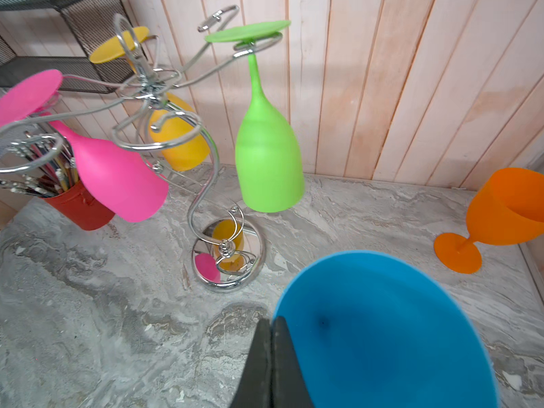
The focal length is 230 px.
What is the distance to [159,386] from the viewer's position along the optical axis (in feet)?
1.141

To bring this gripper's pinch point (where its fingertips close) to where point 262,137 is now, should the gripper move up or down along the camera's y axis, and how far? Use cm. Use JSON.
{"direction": "up", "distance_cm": 11.1}

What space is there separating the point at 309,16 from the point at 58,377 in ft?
2.201

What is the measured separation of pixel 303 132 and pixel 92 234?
52.5cm

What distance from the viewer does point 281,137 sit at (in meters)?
0.232

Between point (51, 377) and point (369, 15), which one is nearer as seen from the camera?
point (369, 15)

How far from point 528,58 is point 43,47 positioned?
2.966ft

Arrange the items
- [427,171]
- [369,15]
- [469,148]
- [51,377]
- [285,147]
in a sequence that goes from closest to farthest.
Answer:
1. [285,147]
2. [369,15]
3. [51,377]
4. [469,148]
5. [427,171]

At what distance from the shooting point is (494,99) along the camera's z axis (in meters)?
0.381

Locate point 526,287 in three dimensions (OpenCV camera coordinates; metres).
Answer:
(0.419, 0.129, 0.382)

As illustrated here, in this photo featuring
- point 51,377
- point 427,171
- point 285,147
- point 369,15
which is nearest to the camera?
point 285,147

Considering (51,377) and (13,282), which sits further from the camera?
(13,282)

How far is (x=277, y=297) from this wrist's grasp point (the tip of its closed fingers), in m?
0.328

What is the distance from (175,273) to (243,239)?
14.5 centimetres

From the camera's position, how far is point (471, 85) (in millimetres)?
375

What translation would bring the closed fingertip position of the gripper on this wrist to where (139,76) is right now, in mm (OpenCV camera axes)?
(-116, -154, 104)

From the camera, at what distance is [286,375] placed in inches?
2.56

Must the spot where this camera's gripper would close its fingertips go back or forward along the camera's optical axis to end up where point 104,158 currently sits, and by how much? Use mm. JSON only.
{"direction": "forward", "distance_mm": 173}

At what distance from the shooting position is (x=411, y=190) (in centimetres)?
50.9

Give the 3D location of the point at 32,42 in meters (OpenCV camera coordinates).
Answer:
(-0.526, -0.333, 0.490)

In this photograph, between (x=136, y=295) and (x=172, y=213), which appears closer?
(x=136, y=295)

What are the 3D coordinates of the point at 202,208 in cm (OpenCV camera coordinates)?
(-16.2, 1.0, 53.0)

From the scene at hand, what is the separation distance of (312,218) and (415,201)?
224 mm

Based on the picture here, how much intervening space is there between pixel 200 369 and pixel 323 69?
512 mm

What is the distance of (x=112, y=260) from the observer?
0.475m

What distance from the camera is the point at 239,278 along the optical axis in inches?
16.06

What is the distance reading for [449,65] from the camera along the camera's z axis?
36.2cm
